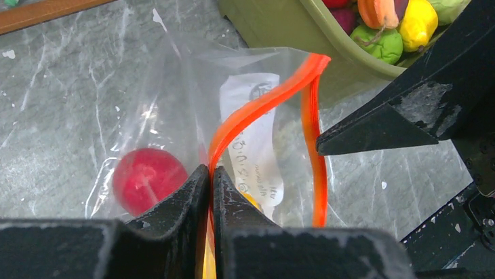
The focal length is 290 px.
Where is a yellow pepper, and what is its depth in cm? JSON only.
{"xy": [418, 26], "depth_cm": 35.6}
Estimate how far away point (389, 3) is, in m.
0.332
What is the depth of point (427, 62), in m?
0.135
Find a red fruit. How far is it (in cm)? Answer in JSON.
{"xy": [150, 174], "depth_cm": 28.0}
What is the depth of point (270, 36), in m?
0.326
